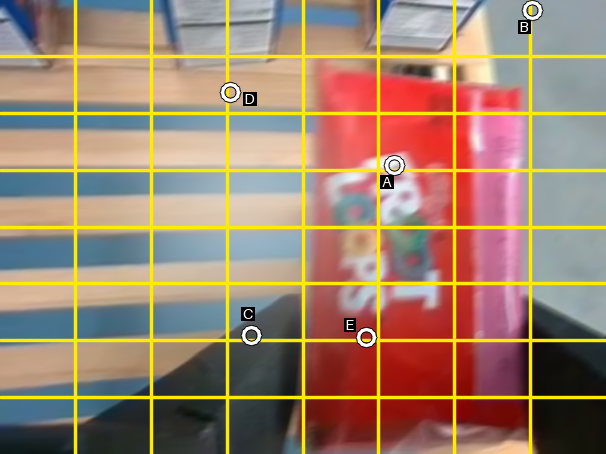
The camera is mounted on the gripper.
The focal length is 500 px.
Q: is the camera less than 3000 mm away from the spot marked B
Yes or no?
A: Yes
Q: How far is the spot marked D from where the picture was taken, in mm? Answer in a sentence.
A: Seen from the camera, the spot marked D lies at a depth of 222 mm.
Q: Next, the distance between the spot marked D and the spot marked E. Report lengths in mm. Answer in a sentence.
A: The spot marked D and the spot marked E sit about 161 mm from each other.
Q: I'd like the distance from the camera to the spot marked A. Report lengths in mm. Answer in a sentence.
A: Along the camera's viewing axis, the spot marked A is 92 mm out.
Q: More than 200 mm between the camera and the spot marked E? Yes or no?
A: No
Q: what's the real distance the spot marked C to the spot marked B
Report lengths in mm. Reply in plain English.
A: Straight-line distance, the spot marked C to the spot marked B: 1730 mm.
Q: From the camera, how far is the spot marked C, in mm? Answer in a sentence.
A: The spot marked C appears at a camera distance of 85 mm.
